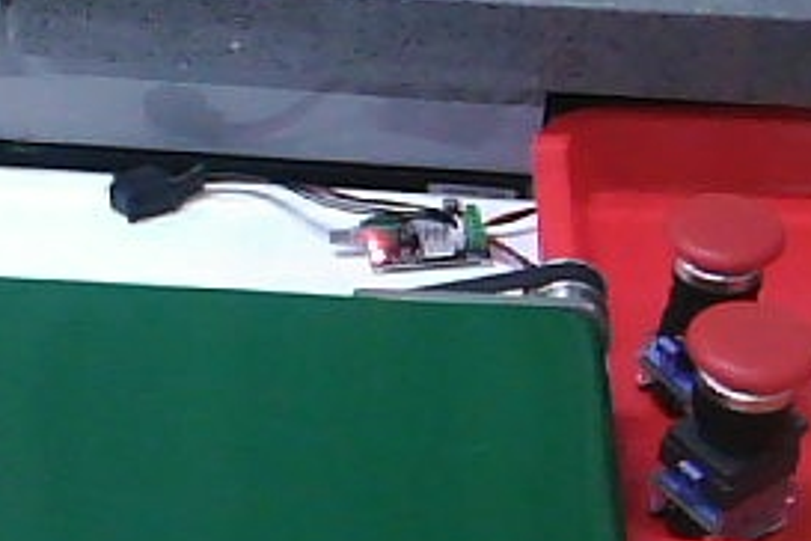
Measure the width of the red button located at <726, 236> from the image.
Around 3.4 centimetres
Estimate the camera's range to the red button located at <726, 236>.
Around 46.3 centimetres
